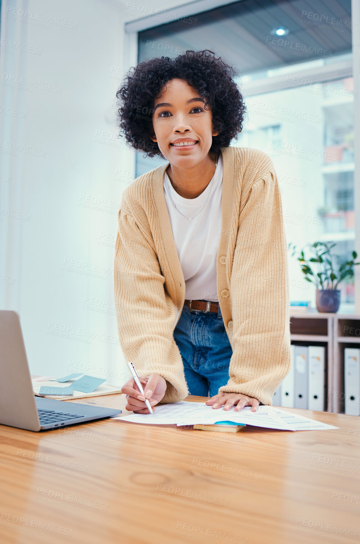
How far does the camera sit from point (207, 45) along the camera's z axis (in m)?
3.51

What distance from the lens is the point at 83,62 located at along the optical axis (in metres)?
3.24

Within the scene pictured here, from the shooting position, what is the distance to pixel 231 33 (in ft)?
11.1

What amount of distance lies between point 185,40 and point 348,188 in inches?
69.5

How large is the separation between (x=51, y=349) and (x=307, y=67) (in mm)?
2634

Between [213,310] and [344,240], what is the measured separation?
1.96 meters

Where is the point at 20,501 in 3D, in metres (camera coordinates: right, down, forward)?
(-0.17, 0.25, 0.49)

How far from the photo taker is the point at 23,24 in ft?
9.13

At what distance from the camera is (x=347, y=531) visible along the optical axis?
43 centimetres

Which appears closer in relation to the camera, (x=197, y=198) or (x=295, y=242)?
(x=197, y=198)

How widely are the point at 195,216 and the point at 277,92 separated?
240 cm

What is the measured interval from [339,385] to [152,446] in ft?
6.49

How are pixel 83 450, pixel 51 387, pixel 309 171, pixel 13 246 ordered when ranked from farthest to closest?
pixel 309 171 > pixel 13 246 > pixel 51 387 > pixel 83 450

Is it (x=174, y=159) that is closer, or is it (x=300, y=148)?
(x=174, y=159)

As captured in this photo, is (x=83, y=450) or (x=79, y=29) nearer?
(x=83, y=450)

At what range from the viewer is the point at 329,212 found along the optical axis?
10.2ft

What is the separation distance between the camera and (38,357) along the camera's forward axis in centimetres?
280

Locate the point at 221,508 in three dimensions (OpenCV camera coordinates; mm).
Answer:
(43, 249, 474)

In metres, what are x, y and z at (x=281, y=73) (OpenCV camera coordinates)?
(0.74, -1.45, 3.30)

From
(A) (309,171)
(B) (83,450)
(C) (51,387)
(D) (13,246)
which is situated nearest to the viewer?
(B) (83,450)

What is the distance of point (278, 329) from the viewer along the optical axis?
108cm

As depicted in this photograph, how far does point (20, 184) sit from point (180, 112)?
1755 millimetres

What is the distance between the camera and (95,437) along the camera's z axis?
2.46 feet
